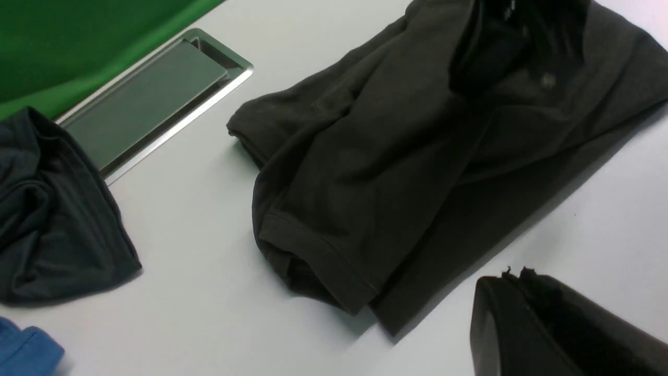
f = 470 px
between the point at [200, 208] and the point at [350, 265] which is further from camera point at [200, 208]
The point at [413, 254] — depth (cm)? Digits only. 34.2
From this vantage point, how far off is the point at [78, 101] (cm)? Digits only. 51.0
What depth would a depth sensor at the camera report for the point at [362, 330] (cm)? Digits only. 32.6
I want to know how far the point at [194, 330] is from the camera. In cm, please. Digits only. 35.0
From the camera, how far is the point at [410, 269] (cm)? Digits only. 33.7
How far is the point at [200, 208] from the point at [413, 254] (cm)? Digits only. 18.8
